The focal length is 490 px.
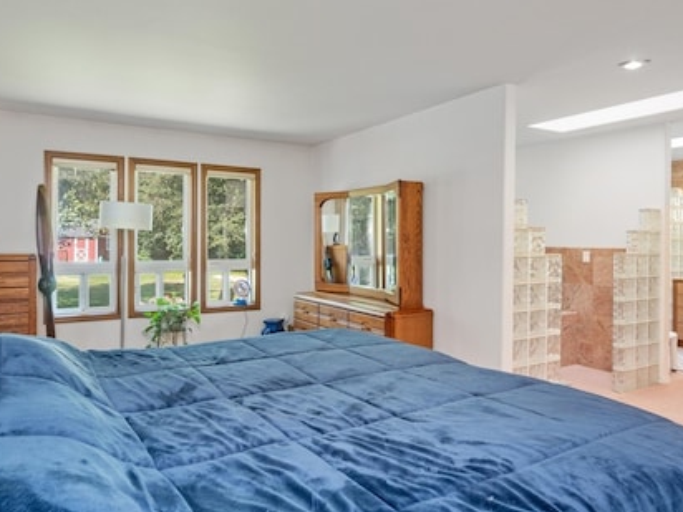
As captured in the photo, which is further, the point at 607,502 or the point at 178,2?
the point at 178,2

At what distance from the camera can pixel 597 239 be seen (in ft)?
19.0

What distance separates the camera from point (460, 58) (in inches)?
128

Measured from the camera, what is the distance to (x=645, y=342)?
17.0ft

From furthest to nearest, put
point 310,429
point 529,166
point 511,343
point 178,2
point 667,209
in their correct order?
point 529,166 → point 667,209 → point 511,343 → point 178,2 → point 310,429

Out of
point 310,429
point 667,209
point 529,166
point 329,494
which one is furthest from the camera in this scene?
point 529,166

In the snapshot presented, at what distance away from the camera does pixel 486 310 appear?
4.04 meters

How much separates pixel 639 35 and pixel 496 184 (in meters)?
1.34

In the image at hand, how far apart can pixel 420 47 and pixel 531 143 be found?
12.2ft

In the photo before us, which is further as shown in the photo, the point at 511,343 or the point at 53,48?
the point at 511,343

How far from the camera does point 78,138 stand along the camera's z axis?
15.8 ft

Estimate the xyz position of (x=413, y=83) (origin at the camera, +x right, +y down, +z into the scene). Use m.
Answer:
(0.55, -1.33, 3.81)

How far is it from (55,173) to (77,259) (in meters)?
0.89

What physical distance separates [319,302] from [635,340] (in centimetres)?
322

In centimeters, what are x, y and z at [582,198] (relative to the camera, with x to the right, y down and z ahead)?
(282, -69, 592)

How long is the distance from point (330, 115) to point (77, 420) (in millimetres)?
4085

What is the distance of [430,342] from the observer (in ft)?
15.0

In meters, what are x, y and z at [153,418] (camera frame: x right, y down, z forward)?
(-0.58, 0.49, 1.50)

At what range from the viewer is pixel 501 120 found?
12.7 feet

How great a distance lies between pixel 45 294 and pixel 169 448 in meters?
3.29

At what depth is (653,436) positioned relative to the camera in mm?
1518

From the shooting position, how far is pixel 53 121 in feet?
15.4

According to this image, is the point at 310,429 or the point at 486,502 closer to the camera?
the point at 486,502
